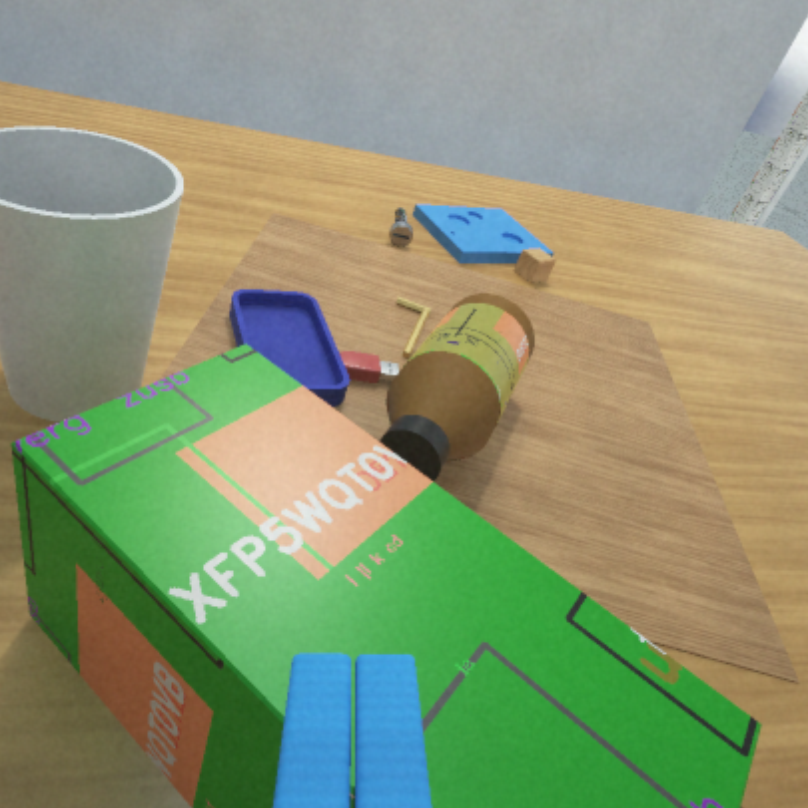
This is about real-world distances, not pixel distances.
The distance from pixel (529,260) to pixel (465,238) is 0.06 metres.
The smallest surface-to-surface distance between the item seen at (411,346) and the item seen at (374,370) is 0.02 metres.
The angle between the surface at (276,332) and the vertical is 90°.
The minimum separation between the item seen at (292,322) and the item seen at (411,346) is 0.05 metres.
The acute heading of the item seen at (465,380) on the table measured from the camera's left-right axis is 67°.
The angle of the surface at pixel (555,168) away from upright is 0°.
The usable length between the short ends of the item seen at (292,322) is 0.09 metres.
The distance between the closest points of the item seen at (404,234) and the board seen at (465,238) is 0.02 metres.
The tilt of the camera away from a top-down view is 53°.
